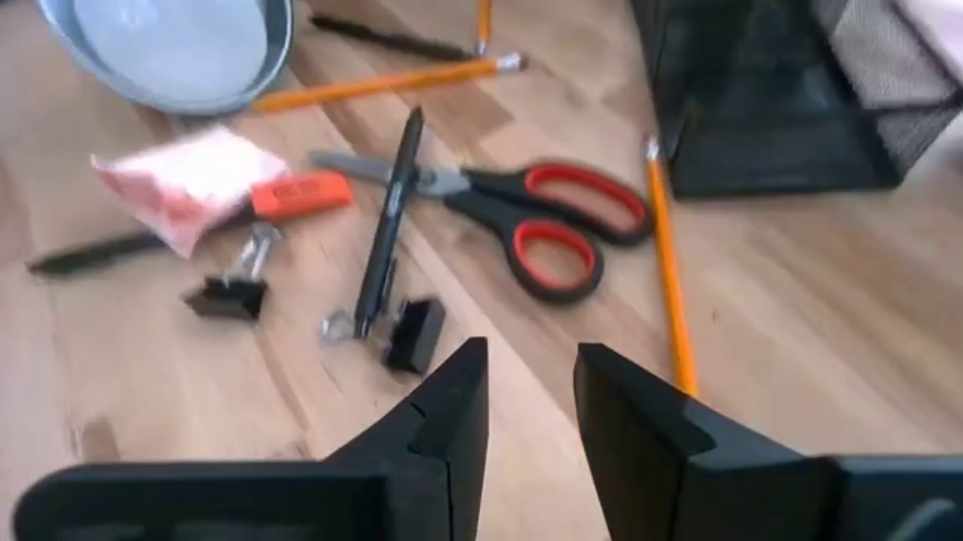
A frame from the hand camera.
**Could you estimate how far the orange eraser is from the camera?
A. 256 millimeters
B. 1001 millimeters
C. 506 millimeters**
A

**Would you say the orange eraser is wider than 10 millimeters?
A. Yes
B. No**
A

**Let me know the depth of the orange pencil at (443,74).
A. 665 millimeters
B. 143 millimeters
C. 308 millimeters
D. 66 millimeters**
C

